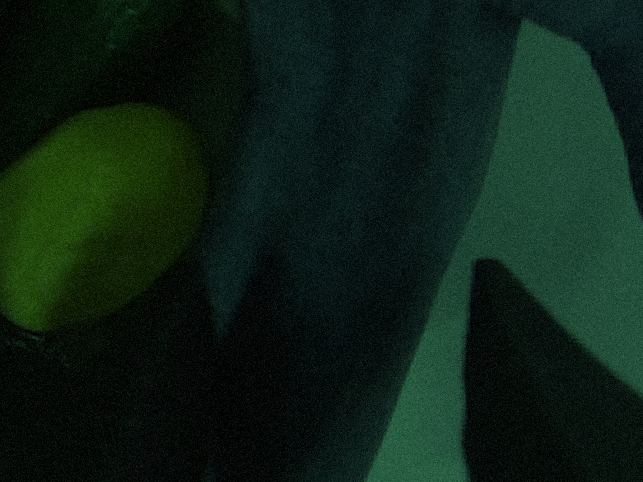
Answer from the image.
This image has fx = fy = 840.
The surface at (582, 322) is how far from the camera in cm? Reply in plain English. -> Somewhere near 24.0 cm.
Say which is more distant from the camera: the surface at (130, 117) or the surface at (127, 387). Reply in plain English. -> Farther: the surface at (130, 117)
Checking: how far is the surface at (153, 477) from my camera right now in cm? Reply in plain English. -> Roughly 8.9 cm.
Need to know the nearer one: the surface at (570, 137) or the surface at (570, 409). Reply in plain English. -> The surface at (570, 409).
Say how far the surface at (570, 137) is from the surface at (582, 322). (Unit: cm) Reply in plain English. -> Around 5.3 cm, point to point.
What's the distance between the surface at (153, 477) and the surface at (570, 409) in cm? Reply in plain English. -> It's about 4.2 cm.
